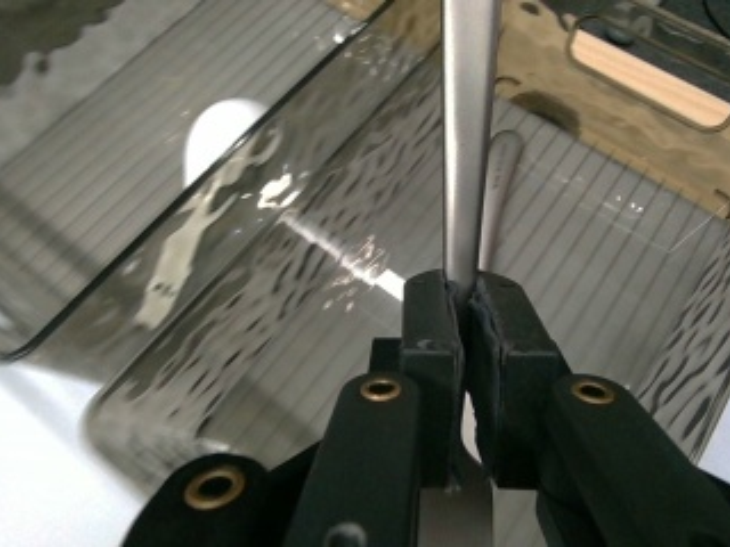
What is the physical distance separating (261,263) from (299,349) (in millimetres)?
60

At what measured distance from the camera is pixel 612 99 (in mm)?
245

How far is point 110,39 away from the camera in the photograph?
0.289 meters

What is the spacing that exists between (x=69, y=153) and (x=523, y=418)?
0.292 m

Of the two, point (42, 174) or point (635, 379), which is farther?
point (42, 174)

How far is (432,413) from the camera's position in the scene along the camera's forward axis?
0.241ft

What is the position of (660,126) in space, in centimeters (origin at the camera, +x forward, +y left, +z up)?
(23.8, -15.0, 7.5)

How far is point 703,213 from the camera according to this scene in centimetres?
24.1

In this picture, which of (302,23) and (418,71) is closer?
(418,71)

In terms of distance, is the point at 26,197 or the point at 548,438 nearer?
the point at 548,438

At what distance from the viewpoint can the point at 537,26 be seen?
243 mm

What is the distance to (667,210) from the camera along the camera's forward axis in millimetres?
243

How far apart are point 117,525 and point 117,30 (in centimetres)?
25.5

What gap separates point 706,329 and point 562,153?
4.67 inches

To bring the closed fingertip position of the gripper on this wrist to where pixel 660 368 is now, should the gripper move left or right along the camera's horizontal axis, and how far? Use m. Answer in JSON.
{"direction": "right", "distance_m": 0.109}

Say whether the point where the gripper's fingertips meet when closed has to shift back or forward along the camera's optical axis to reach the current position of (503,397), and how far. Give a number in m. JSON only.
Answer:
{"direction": "back", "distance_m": 0.038}

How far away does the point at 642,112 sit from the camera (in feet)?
0.786

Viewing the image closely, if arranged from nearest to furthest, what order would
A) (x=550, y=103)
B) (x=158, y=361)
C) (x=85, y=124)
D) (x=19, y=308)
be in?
(x=158, y=361), (x=19, y=308), (x=550, y=103), (x=85, y=124)

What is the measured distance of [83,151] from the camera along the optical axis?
0.282 meters

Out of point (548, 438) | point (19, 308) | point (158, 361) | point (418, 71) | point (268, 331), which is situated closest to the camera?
point (548, 438)

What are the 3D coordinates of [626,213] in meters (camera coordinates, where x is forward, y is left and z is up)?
(0.244, -0.135, 0.031)

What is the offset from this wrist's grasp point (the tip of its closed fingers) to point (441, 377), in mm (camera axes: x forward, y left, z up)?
(-38, 7, -9)

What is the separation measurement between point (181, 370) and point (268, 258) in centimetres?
4.9

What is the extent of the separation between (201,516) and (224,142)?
0.769ft

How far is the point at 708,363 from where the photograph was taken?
162 mm

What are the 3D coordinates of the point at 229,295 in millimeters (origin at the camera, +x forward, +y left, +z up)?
(178, 47, -8)

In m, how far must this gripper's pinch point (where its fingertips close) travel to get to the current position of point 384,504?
0.066
